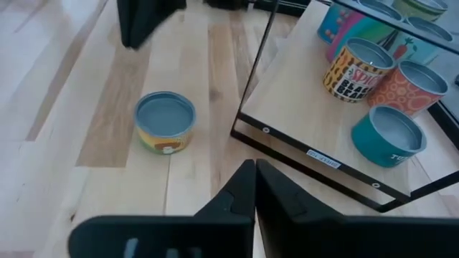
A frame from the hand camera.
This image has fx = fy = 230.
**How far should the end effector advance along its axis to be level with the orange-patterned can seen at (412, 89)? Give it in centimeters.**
18.0 centimeters

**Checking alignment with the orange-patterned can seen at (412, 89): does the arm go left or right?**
Right

